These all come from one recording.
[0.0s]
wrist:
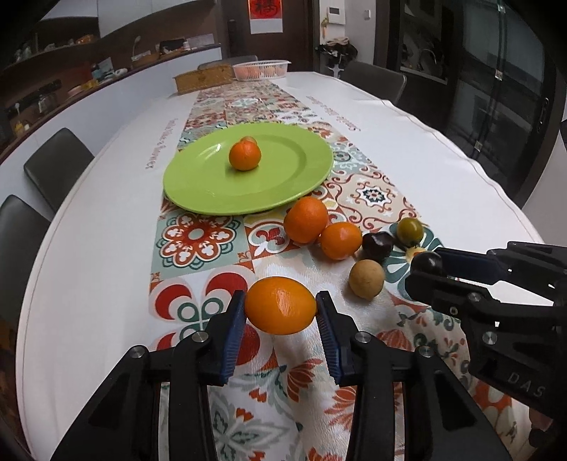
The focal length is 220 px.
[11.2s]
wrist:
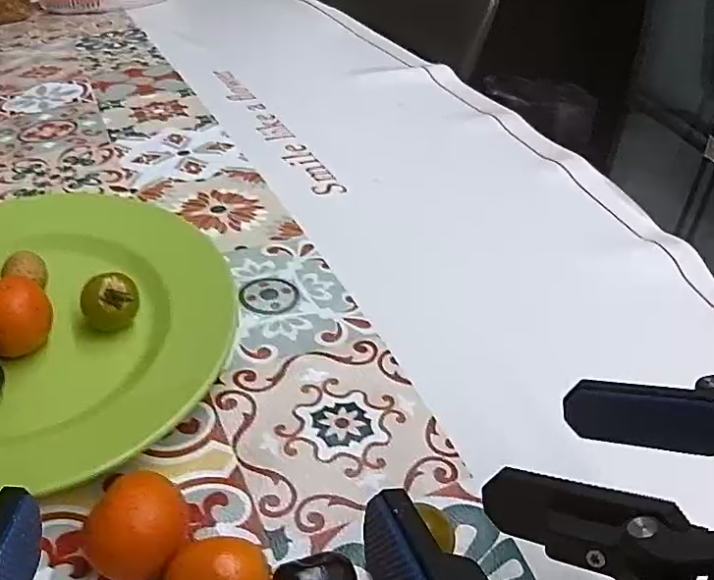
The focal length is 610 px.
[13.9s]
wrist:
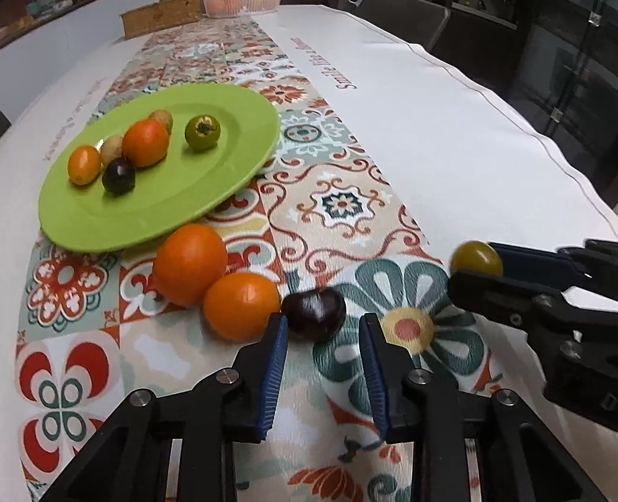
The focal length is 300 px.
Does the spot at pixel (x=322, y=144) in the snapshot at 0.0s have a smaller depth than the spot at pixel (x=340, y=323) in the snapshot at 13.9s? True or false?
False.

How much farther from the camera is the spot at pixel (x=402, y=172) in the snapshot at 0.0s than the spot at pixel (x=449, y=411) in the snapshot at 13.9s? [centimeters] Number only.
20.3

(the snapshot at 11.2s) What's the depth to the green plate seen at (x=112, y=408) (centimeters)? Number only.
23.0

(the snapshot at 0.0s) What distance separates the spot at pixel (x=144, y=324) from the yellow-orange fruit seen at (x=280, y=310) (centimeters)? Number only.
12.7

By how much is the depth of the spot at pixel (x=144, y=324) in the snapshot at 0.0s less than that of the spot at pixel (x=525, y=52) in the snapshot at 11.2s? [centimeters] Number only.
201.2

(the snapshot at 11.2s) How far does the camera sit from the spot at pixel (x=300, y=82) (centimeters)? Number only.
58.3

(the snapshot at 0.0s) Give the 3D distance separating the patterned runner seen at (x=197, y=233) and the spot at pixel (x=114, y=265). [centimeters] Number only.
10.5

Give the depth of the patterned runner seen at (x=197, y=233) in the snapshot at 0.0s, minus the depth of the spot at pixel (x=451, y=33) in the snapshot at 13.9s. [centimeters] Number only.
-121.1

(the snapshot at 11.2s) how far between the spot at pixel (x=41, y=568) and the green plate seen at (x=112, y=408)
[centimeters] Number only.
7.4

